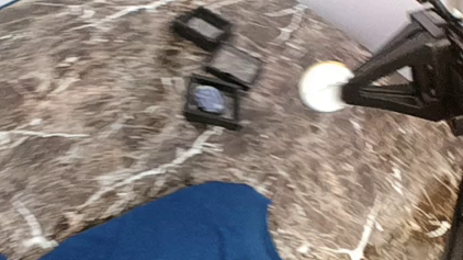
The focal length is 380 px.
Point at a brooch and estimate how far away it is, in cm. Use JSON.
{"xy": [209, 100], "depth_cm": 45.5}
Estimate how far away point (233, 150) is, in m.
0.433
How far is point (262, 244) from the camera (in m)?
0.357
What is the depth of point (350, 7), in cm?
70.0
